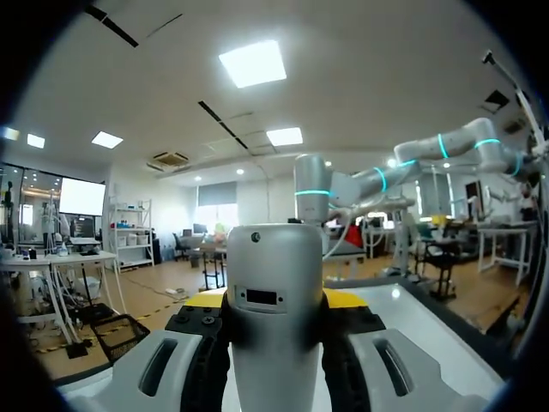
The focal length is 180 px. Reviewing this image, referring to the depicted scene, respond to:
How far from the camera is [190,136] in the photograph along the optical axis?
9.230 feet

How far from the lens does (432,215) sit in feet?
11.98

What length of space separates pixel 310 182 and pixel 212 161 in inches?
168.40

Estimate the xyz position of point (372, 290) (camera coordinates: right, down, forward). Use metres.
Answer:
(0.319, 0.265, 0.518)

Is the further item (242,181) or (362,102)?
(242,181)

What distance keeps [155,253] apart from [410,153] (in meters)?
5.50

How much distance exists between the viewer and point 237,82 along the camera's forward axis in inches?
64.70

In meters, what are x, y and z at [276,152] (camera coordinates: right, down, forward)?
(-0.048, -1.350, 3.938)

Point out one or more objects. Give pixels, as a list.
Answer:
- inspection probe (275, 344)

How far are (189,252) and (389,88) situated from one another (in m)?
6.16

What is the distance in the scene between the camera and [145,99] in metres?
1.56

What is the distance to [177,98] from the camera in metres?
1.75

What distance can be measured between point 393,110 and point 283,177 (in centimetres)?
375.9

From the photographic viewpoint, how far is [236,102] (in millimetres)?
2113

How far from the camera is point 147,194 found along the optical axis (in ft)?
13.90

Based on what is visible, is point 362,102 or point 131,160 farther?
point 131,160

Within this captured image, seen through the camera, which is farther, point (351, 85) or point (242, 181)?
point (242, 181)

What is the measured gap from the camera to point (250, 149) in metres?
3.74
